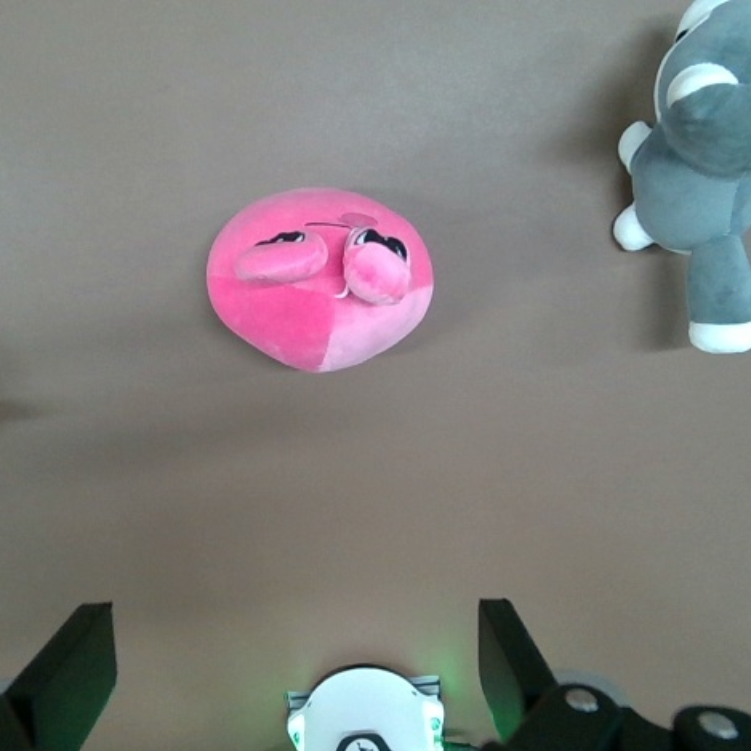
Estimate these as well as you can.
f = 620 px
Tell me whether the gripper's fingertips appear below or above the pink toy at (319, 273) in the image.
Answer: below
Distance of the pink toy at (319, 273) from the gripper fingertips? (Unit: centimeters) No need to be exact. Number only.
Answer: 31
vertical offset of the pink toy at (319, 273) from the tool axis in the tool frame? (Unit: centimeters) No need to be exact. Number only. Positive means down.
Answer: -11
